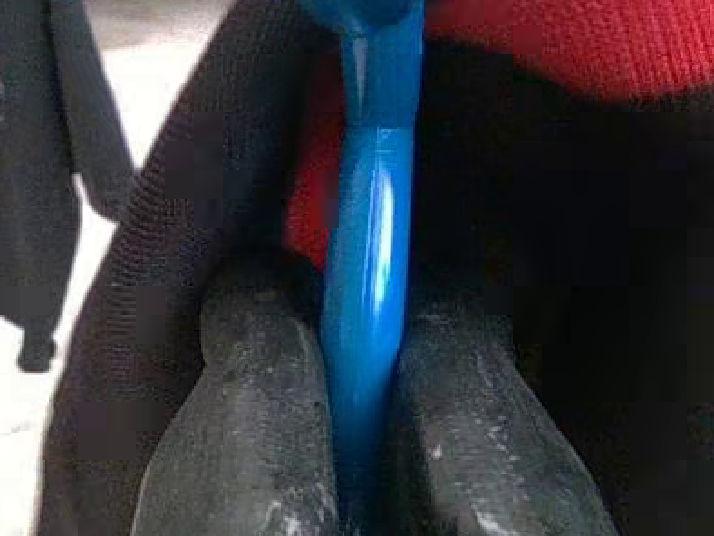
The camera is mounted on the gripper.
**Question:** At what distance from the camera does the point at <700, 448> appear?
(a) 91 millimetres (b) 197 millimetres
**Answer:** (a)

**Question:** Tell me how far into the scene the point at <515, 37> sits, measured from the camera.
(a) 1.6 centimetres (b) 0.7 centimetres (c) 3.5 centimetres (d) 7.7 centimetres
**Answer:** (d)

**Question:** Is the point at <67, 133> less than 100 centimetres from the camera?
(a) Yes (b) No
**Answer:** (a)

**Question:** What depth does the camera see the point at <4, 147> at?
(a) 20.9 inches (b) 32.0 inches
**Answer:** (a)

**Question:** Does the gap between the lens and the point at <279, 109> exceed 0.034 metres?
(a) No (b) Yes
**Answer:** (b)

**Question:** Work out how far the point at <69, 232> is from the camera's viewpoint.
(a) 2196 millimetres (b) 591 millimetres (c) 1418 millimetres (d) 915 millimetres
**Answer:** (b)

